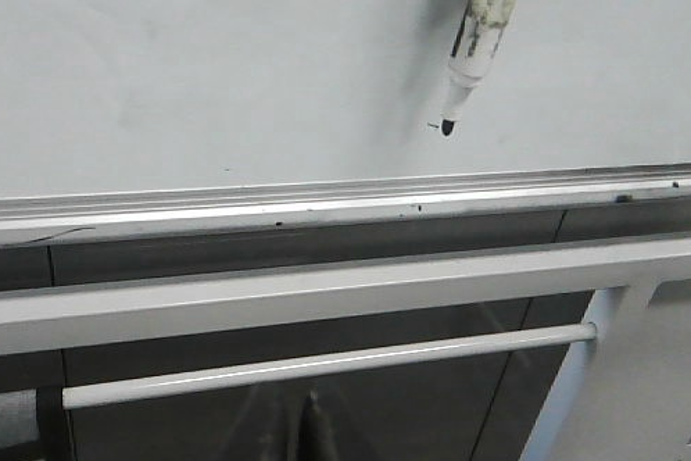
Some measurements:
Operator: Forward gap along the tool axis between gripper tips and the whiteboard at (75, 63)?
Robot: 13.8 cm
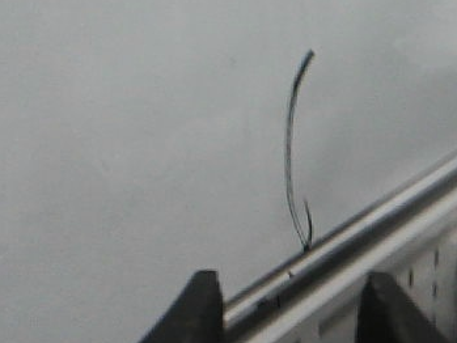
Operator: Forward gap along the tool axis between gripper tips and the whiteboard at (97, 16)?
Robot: 20.0 cm
